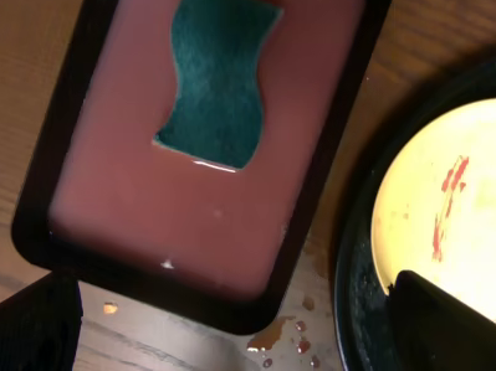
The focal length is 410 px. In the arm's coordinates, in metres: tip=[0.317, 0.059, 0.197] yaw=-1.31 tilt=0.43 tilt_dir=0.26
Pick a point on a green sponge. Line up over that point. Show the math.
Green sponge: at (223, 24)
Going straight down, the gripper lands at: (233, 187)
Error right in the image ~ -0.008 m
Error up in the image ~ 0.112 m
Image right, in the arm's axes = (cos(yaw), sin(yaw)) = (cos(-1.31), sin(-1.31)) = (0.258, -0.966)
Image up, in the arm's axes = (-sin(yaw), cos(yaw)) = (0.966, 0.258)
Move = error right * image right + error up * image up = -0.008 * (0.258, -0.966) + 0.112 * (0.966, 0.258) = (0.106, 0.037) m
Target = tip + move = (0.317, 0.059) + (0.106, 0.037) = (0.423, 0.096) m
Distance to move = sqrt(0.106**2 + 0.037**2) = 0.112 m
Already lined up (within 0.02 m)? 0.112 >= 0.02, so no
